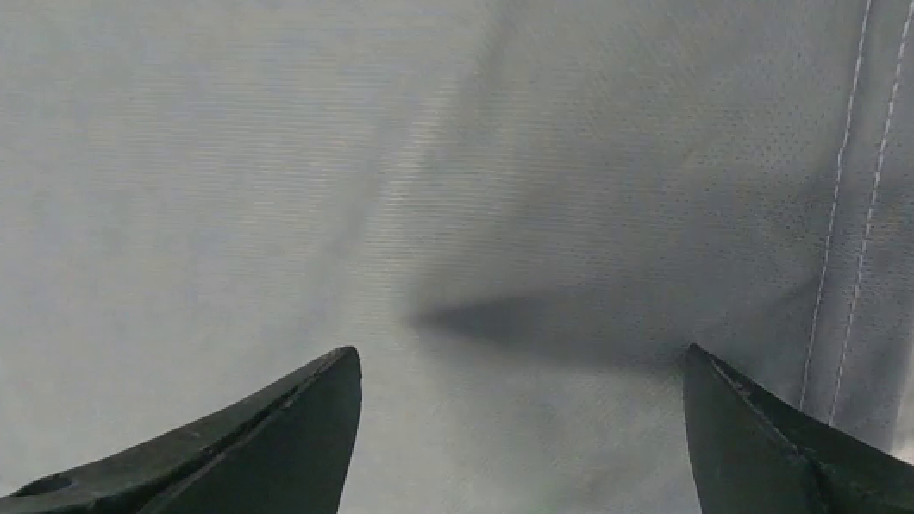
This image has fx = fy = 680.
Hey, is the cloth seen at 516,133 within 0.08 metres of your fingertips right now?
Yes
